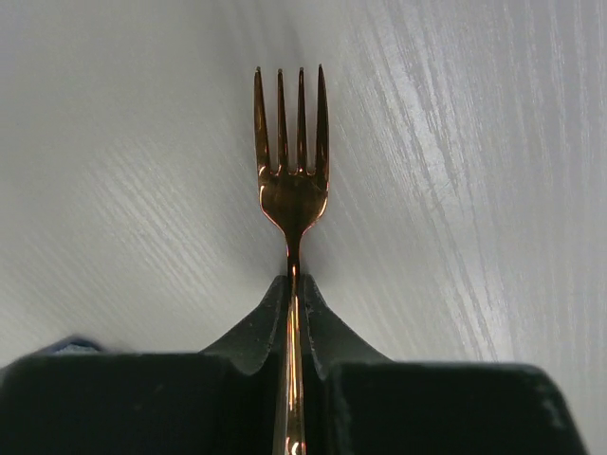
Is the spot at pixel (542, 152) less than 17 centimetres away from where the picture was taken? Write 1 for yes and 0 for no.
1
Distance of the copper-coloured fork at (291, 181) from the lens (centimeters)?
12.1 centimetres
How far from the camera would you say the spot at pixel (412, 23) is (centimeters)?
9.9 centimetres
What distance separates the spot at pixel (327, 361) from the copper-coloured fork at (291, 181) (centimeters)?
6.7 centimetres
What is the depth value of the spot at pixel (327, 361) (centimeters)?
6.9 centimetres
